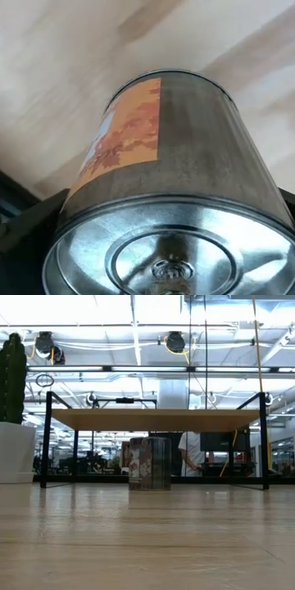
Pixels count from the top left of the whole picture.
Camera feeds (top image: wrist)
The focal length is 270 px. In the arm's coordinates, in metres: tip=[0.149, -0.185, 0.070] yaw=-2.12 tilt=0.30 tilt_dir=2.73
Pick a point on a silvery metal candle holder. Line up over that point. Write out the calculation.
Silvery metal candle holder: at (175, 171)
Where the gripper would land: (150, 101)
Error right in the image ≈ -0.002 m
Error up in the image ≈ 0.038 m, ignoring height (the point only appears below the landing spot because of the viewpoint)
Image right, in the arm's axes = (cos(yaw), sin(yaw)) = (cos(-2.12), sin(-2.12)) = (-0.522, -0.853)
Image up, in the arm's axes = (-sin(yaw), cos(yaw)) = (0.853, -0.522)
Move = error right × image right + error up × image up = -0.002 × (-0.522, -0.853) + 0.038 × (0.853, -0.522) = (0.033, -0.018) m
Target = tip + move = (0.149, -0.185) + (0.033, -0.018) = (0.182, -0.203) m
Distance to move = √(0.033² + (-0.018)²) = 0.038 m
Lined up before the move (within 0.02 m)? 0.038 ≥ 0.02, so no
